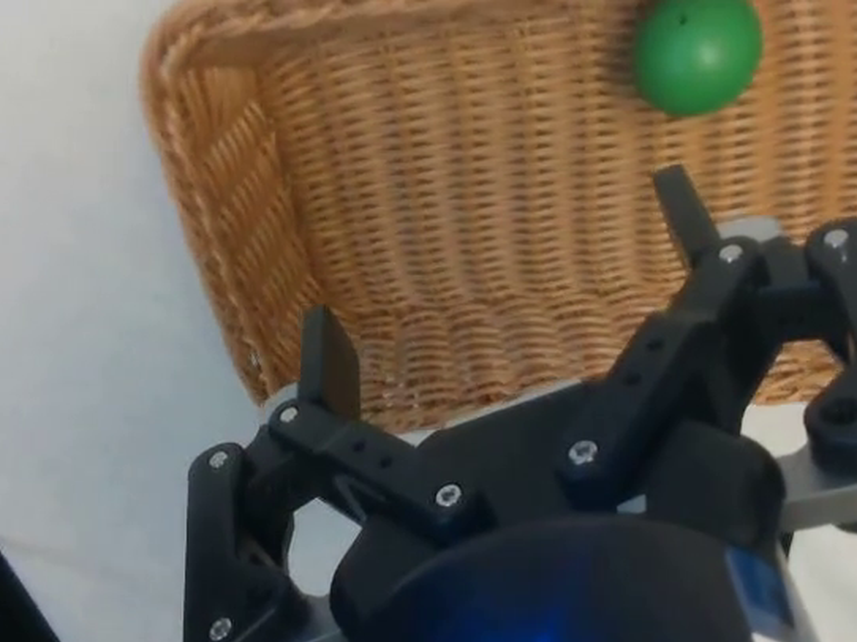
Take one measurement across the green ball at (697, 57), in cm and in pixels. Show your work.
Real size ≈ 4.0 cm
Edges: (634, 57), (759, 57)
Apparent size = 759 - 634 = 125 px
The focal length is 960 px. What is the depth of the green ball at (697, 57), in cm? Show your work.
Distance = focal length × real size / apparent size = 960 × 4.0 / 125 = 30.7 cm
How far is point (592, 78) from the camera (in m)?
0.369
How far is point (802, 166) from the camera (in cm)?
38.5
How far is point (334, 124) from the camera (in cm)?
38.7
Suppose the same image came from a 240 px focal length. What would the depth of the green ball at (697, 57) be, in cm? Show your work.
Distance = focal length × real size / apparent size = 240 × 4.0 / 125 = 7.7 cm
